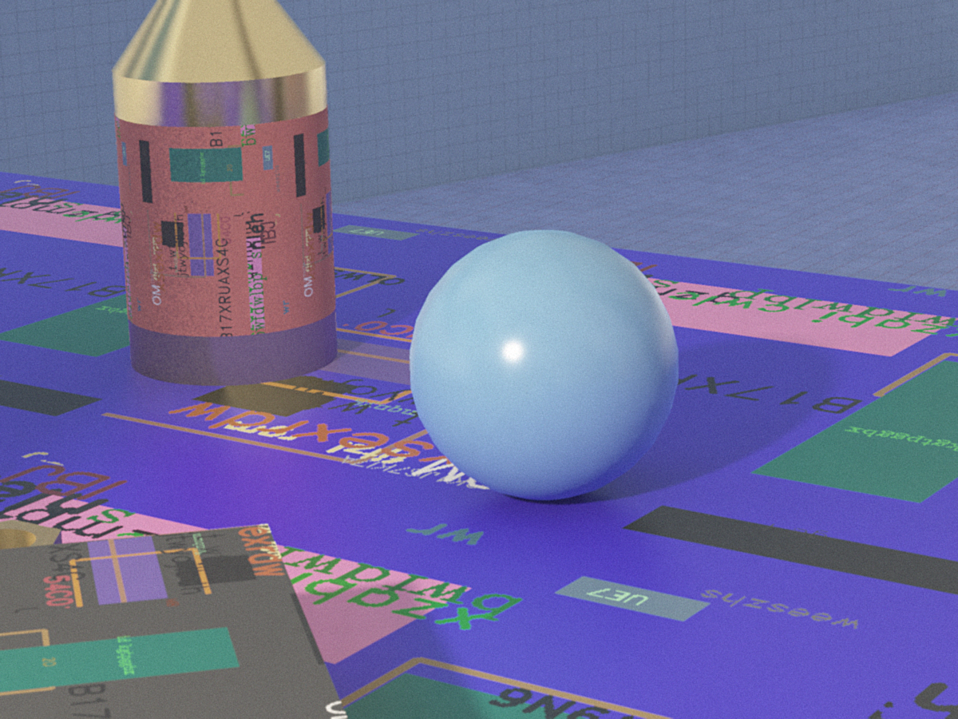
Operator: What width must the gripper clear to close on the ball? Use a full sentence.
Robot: In reality, the ball is 6.5 cm wide.
